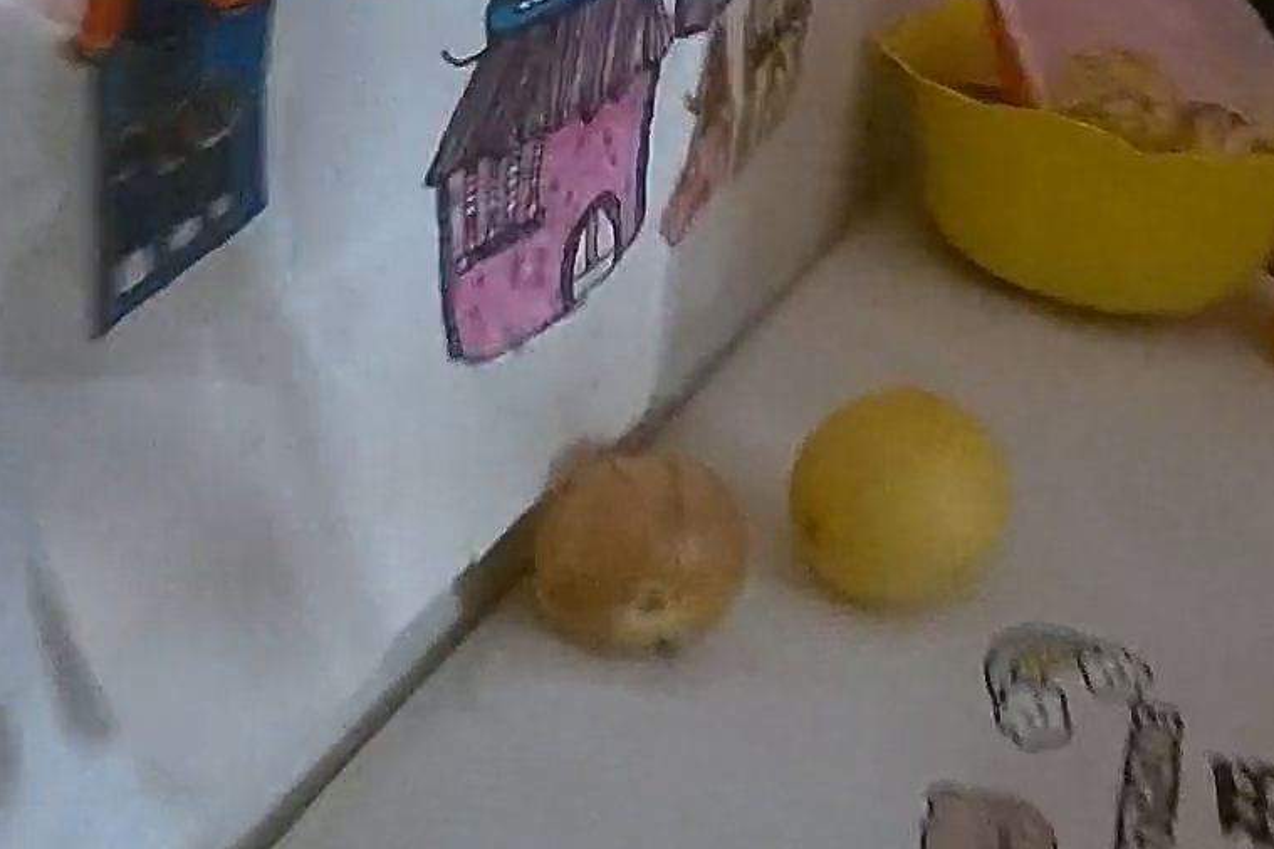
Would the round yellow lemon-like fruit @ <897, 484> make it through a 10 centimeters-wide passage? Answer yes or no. yes
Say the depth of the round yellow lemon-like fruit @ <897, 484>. approximately 30.2 centimeters
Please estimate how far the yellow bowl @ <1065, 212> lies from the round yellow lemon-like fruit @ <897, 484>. approximately 22.6 centimeters
